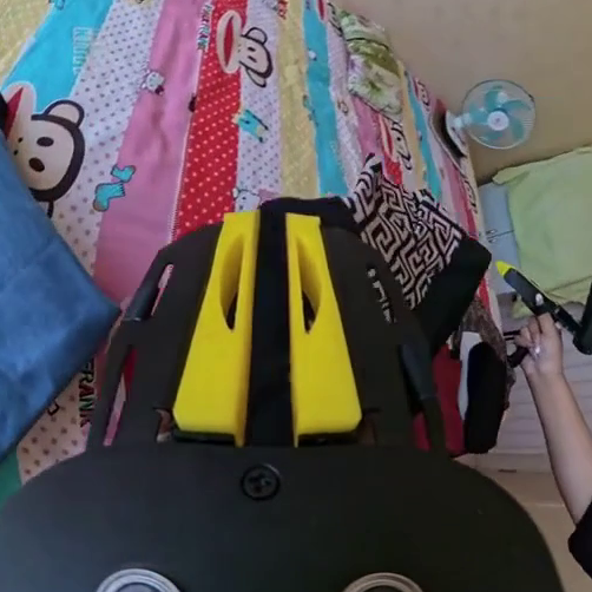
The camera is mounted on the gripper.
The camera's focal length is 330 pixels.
Of the striped cartoon bedsheet @ (202, 47) and the spot at (395, 150), the more remote from the camera is the spot at (395, 150).
Of the spot at (395, 81) and the spot at (511, 171), the one farther from the camera is the spot at (511, 171).
The spot at (453, 0) has a depth from the camera of 83 centimetres.
The range from the camera to the spot at (543, 224) is 186 centimetres.
The spot at (131, 145) appears at a camera distance of 41 centimetres.
The distance between the lens and the spot at (571, 276) is 174 centimetres.
